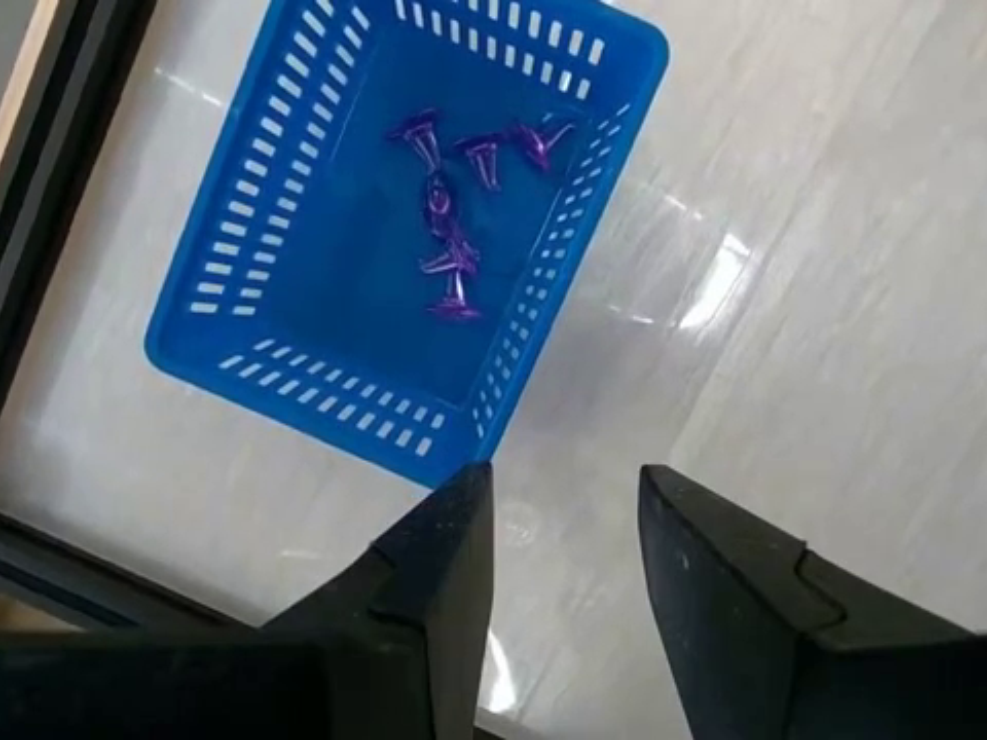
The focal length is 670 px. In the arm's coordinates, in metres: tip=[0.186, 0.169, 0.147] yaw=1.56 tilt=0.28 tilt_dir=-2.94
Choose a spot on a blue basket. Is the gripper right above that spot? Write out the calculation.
Blue basket: pixel (410, 216)
Spot straight below the gripper: (559, 397)
Offset right in the picture ≈ -0.056 m
Offset up in the picture ≈ 0.068 m
Picture right, in the arm's axes = (cos(yaw), sin(yaw)) = (cos(1.56), sin(1.56)) = (0.011, 1.000)
Picture up, in the arm's axes = (-sin(yaw), cos(yaw)) = (-1.000, 0.011)
Move = offset right × picture right + offset up × picture up = -0.056 × (0.011, 1.000) + 0.068 × (-1.000, 0.011) = (-0.069, -0.055) m
Target = tip + move = (0.186, 0.169) + (-0.069, -0.055) = (0.117, 0.114) m
Distance to move = √((-0.069)² + (-0.055)²) = 0.088 m
Lined up (within 0.02 m)? 0.088 ≥ 0.02, so no
